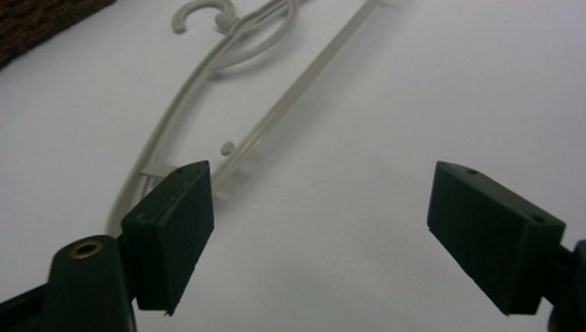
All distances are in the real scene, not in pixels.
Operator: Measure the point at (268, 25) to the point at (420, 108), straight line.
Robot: 16.6cm.
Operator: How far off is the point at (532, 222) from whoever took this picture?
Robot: 6.5cm.
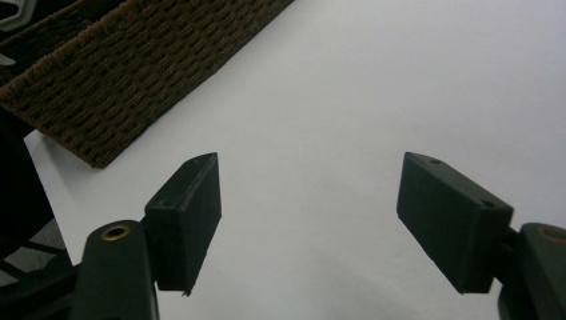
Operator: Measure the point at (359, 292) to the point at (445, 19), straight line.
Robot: 27.5cm.
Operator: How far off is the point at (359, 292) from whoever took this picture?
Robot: 17.1cm.
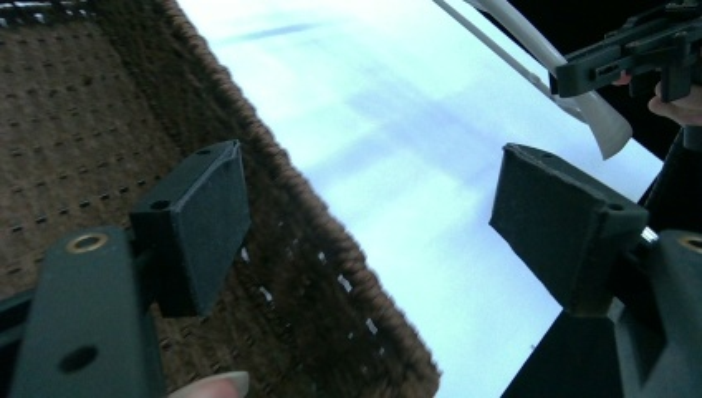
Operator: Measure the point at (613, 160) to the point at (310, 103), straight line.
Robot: 40.1cm.
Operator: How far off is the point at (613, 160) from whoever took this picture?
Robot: 46.4cm.
